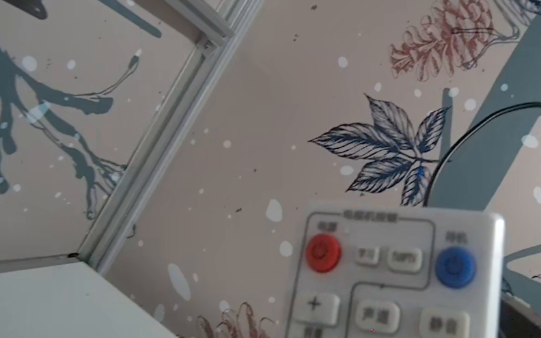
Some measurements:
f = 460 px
Comparing how far the point at <490, 193> and the point at <102, 156> are from the camera, the nearer is the point at <490, 193>.
From where the picture was taken, the point at <239, 74> is about 815 mm away.
In this photo, of the point at <526, 135> and the point at <417, 250>, the one closer to the camera is the point at <417, 250>.
From where the picture was taken, the point at <69, 287> is about 725 mm away.
